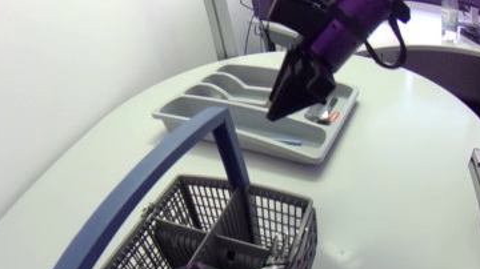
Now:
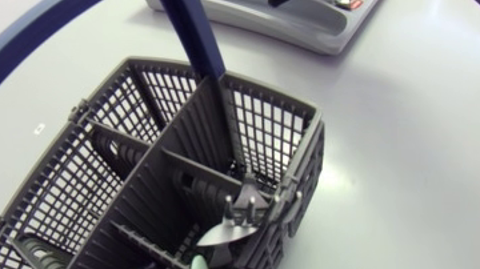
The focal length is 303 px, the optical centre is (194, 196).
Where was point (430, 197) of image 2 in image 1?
[402, 252]
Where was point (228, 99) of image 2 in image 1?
[251, 201]
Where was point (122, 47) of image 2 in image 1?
hidden
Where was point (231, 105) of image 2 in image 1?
[253, 206]
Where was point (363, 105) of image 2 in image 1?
[344, 197]
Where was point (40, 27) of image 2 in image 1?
[173, 154]
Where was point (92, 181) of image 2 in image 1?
[151, 265]
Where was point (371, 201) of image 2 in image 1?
[357, 264]
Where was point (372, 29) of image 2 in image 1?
[348, 135]
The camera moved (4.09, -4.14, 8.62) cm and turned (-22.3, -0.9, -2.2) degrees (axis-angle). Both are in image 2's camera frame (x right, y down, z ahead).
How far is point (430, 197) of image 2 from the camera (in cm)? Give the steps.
In image 1: (402, 252)
Lens distortion: too large to triangulate
Estimated depth ~ 22.0 cm
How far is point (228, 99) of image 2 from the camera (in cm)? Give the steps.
In image 1: (251, 201)
Lens distortion: small
Without the rotation = (251, 201) rotated by (22.3, 0.9, 2.2) degrees = (262, 80)
Disparity in x = 262 - 228 = 34 px
Pixels from centre = 262 - 194 = 68 px
Depth = (focal length * move right - pixels from centre * move ahead) / disparity = (303 * 4.09 - 68 * 8.62) / 34 = (1239.27 - 586.16) / 34 = 653.11 / 34 = 19.2 cm
